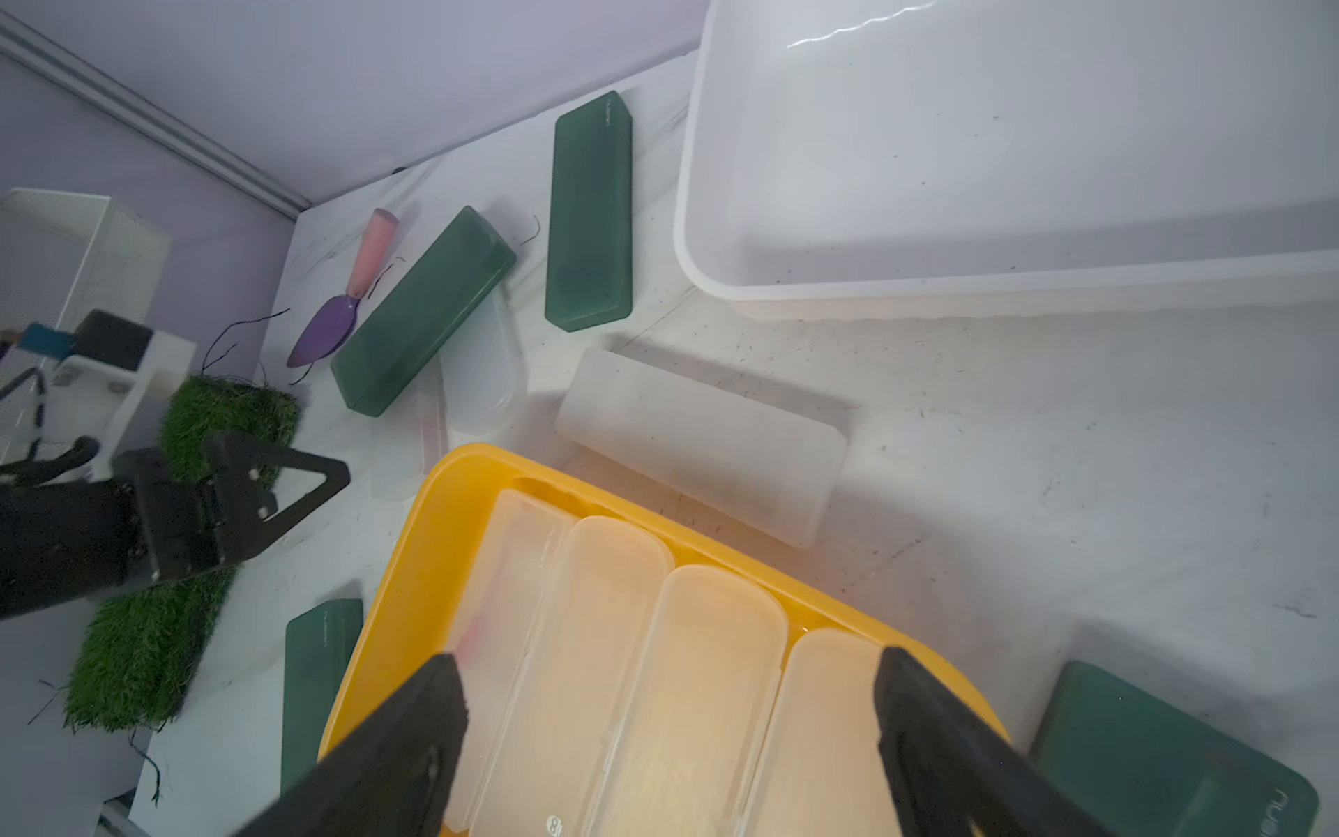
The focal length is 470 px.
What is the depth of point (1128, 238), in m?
0.245
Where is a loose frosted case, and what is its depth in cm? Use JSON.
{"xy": [701, 441], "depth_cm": 29.5}
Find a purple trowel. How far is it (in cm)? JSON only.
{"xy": [329, 326], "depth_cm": 55.8}
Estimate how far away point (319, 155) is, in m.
0.625
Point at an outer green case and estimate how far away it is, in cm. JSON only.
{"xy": [1174, 752], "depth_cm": 18.1}
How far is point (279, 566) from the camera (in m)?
0.497
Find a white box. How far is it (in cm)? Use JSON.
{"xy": [941, 181], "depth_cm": 29.3}
